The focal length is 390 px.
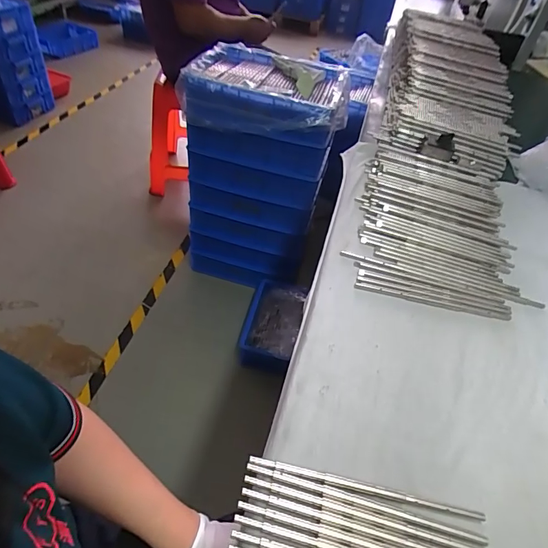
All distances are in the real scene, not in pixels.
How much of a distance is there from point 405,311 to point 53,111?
2373 mm

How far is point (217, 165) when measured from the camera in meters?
1.15

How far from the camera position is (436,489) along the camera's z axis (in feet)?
1.18

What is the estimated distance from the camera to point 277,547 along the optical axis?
1.017ft

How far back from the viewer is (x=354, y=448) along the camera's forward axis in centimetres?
37.7

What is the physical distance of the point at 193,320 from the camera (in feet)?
4.29

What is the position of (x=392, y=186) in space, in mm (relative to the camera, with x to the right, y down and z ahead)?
(204, -151, 678)

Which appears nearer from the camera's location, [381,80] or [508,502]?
[508,502]

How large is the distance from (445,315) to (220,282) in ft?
3.49

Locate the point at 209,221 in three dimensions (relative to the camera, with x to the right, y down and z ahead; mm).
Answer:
(-216, -176, 1314)

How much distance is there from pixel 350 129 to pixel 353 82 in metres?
0.30

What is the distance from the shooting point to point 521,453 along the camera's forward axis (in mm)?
399

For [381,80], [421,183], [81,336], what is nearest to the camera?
[421,183]

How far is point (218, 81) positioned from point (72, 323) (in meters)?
1.03

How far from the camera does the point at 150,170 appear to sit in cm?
182.2

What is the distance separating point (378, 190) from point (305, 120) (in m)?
0.40

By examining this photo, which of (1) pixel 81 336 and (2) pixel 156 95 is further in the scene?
(2) pixel 156 95

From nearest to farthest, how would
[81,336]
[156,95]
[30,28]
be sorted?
[81,336]
[156,95]
[30,28]

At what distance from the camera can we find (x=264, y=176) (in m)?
1.14

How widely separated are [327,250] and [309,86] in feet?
2.45

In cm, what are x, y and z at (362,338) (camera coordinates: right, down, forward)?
(10.6, 7.7, 47.1)

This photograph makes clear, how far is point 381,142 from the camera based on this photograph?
77.6cm

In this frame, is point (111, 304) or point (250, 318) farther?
point (111, 304)
